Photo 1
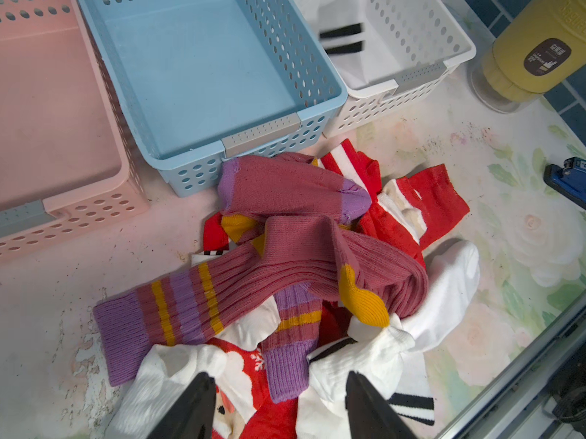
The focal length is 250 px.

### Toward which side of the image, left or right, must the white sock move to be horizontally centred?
Left.

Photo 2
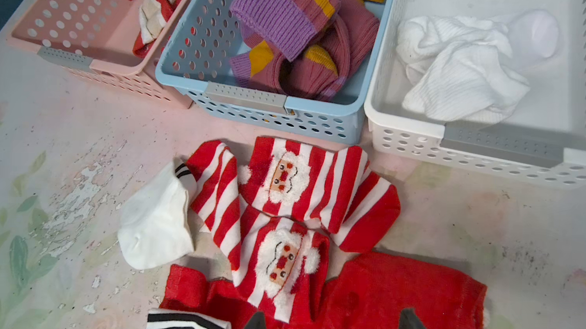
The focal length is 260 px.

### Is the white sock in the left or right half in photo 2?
Left.

